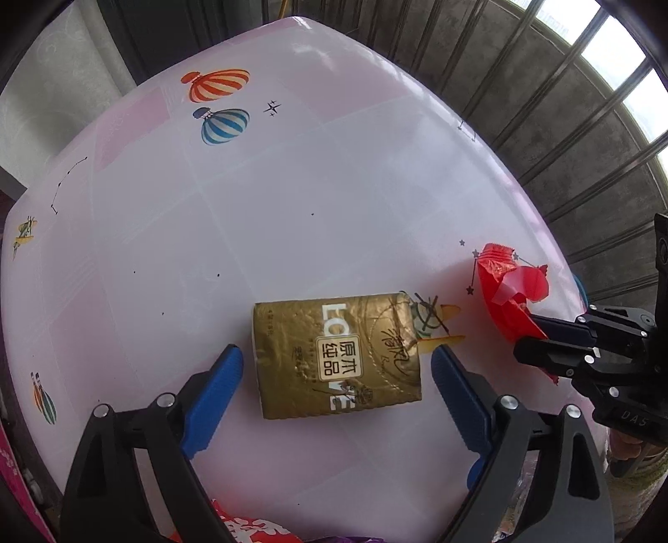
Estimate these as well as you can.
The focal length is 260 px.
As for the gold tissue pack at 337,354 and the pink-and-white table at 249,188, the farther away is the pink-and-white table.
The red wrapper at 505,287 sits 11.3 cm from the camera.
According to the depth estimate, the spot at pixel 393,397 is 10.4 cm from the camera.
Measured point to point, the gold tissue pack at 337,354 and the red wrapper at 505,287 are 9.3 cm apart.
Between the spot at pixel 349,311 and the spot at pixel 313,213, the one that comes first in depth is the spot at pixel 349,311.
